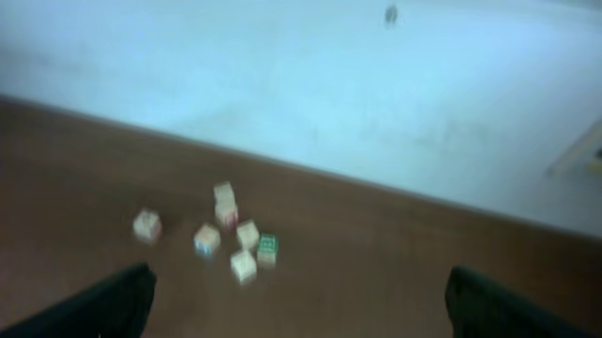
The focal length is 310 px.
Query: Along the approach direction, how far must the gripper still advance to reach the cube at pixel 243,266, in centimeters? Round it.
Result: Roughly 29 centimeters ahead of the tips.
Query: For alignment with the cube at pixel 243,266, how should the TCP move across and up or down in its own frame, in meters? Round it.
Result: It's 0.09 meters left and 0.26 meters down.
